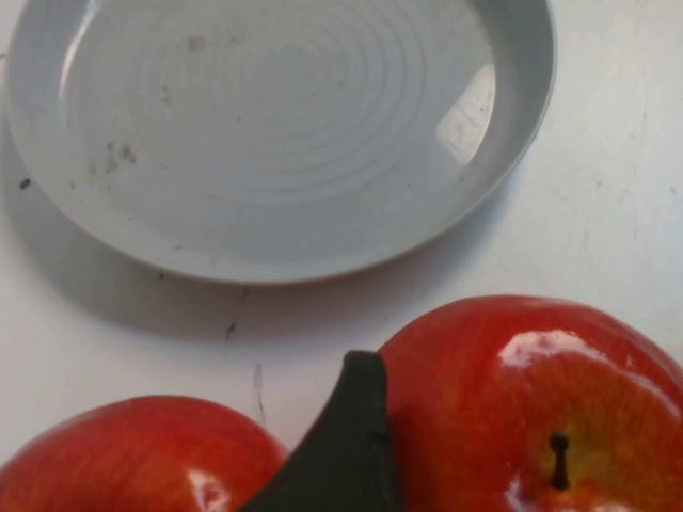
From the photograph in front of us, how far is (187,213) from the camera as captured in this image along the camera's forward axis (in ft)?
0.702

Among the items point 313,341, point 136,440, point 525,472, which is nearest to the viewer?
point 525,472

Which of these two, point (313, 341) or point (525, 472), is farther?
point (313, 341)

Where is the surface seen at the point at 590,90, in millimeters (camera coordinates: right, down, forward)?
(86, -60, 222)

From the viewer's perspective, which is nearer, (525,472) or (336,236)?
(525,472)

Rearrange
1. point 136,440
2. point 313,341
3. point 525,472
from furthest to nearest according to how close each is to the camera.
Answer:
point 313,341
point 136,440
point 525,472

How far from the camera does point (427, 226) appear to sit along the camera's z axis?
0.655 feet

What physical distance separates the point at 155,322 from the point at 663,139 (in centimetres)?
17.4

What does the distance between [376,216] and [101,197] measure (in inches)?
3.67

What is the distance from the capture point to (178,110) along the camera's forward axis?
0.754ft

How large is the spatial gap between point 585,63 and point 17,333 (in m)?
0.209

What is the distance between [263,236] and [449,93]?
0.081 meters

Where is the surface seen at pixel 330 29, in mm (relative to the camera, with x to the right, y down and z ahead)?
(-3, -87, 238)

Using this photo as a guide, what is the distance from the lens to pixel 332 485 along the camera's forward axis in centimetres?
6.9

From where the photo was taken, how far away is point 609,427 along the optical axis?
10.1 cm

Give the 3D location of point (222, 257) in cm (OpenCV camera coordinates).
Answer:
(-3.6, -0.2, 20.2)

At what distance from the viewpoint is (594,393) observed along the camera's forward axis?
0.103 meters

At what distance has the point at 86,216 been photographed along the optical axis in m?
0.212

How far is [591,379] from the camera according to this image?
10.3cm

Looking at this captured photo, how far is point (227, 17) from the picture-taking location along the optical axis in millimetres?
244

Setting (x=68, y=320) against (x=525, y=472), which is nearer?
(x=525, y=472)

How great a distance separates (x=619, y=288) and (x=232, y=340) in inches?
4.64

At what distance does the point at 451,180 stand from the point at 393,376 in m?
0.107
